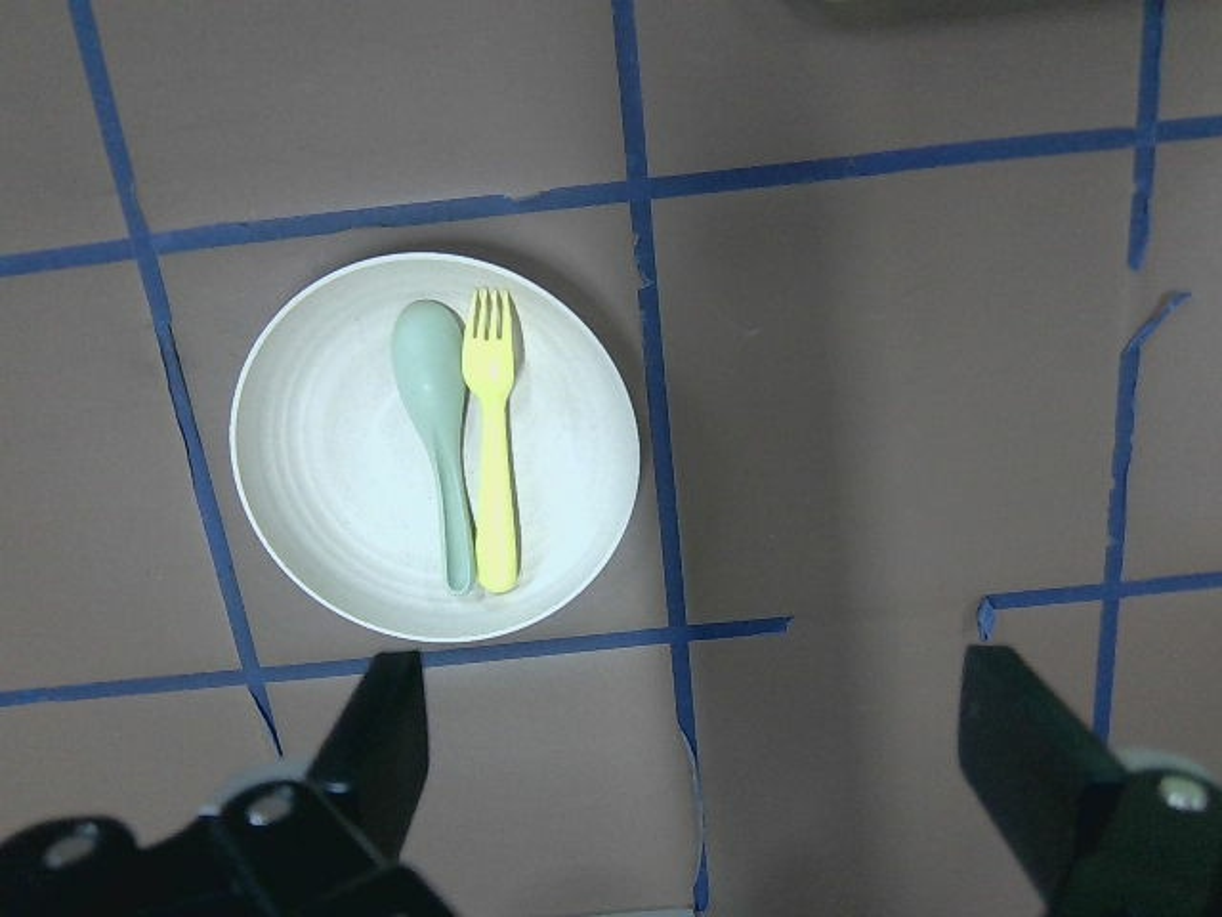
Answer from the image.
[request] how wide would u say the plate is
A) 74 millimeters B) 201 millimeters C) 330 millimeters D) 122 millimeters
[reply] B
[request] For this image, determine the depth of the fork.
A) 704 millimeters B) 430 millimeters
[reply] B
